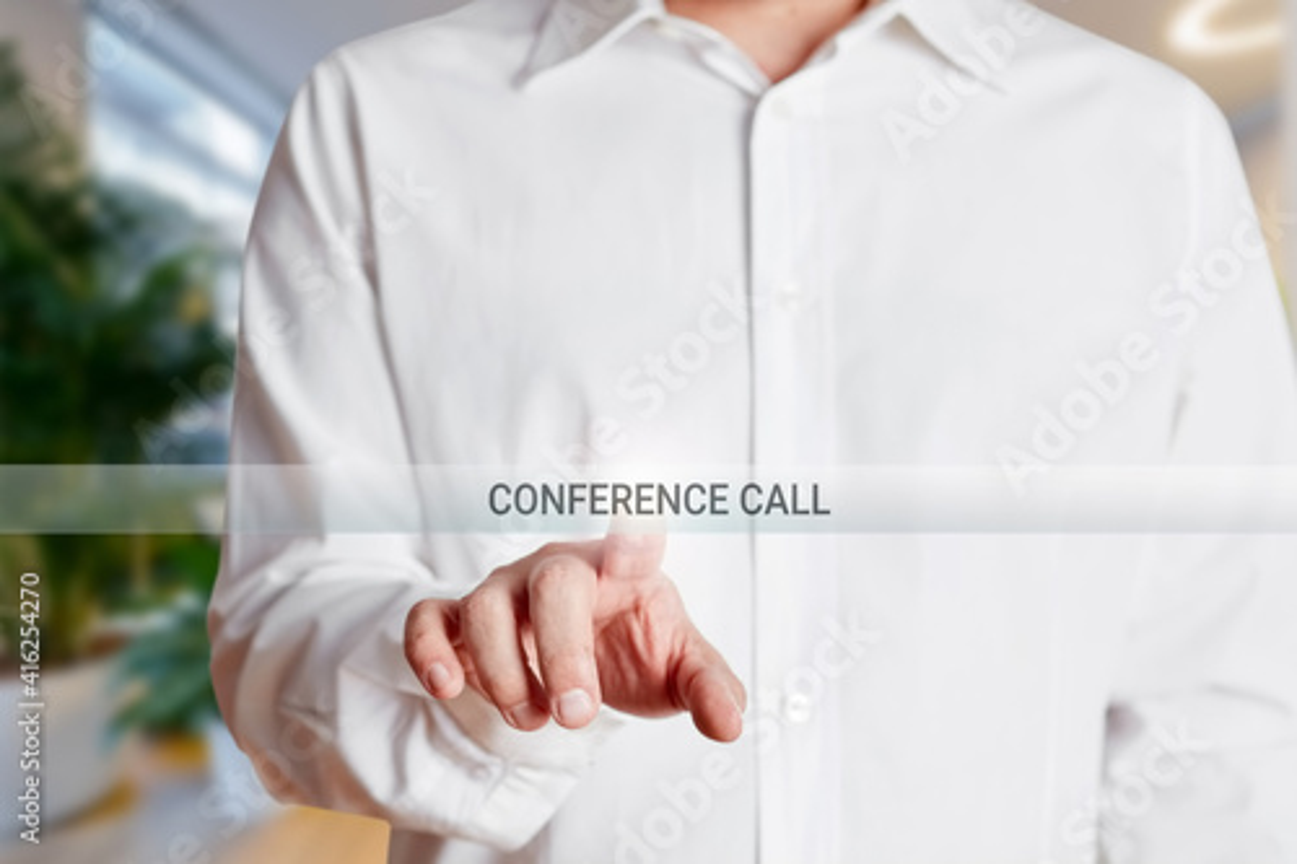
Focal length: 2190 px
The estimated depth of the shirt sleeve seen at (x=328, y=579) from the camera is 108 cm.
